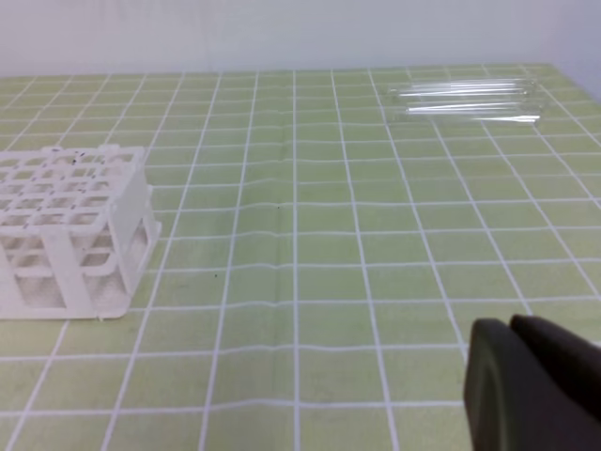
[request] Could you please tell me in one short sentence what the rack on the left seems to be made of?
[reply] It seems to be made of plastic.
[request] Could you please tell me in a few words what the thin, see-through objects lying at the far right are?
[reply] Clear tubes
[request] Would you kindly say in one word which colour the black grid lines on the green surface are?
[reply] White
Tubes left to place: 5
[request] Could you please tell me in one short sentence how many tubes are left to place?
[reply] There are 5 tubes left to place.
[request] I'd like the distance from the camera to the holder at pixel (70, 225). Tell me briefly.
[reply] Roughly 12.9 in.
